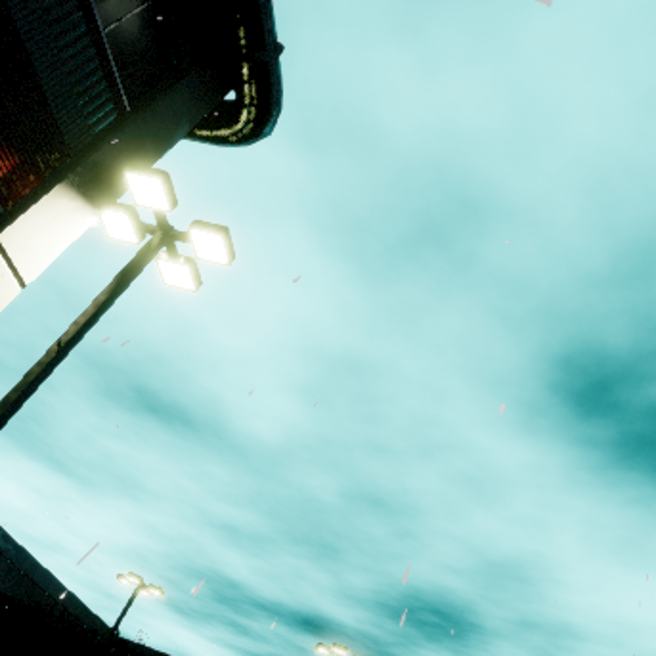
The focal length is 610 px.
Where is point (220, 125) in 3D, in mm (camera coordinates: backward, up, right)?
(-13652, 4243, -2152)

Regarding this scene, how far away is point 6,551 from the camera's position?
38090 millimetres

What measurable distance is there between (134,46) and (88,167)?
2.44 meters

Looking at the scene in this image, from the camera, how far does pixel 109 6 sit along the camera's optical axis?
408 inches

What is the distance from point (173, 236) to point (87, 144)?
1.86m

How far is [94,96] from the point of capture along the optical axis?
33.7 feet

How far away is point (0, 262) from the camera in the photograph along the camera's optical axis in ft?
29.7

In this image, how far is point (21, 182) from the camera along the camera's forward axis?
936 centimetres

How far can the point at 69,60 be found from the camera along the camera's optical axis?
31.8 ft

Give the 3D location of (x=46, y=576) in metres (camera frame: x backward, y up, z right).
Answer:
(-41.93, -16.56, -18.16)

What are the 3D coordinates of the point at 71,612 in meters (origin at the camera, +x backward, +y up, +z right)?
(-45.33, -20.65, -18.03)

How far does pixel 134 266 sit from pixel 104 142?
78.2 inches

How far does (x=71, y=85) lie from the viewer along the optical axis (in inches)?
386

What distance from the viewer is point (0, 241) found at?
8.97 m

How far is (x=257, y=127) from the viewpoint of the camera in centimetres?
1332
